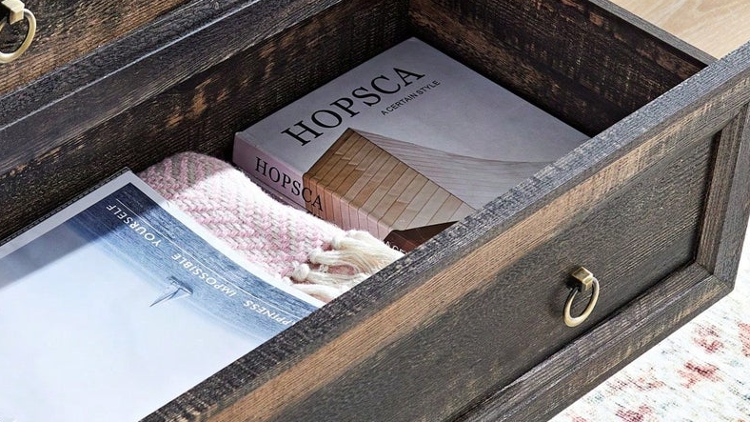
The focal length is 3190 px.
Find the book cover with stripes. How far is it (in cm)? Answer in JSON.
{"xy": [402, 144], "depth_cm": 222.5}
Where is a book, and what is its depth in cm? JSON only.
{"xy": [69, 331], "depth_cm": 200.7}
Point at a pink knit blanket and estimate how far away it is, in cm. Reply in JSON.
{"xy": [268, 228], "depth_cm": 213.1}
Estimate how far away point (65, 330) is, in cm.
200.8
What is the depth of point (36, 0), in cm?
192.5
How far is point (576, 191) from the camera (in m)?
1.99
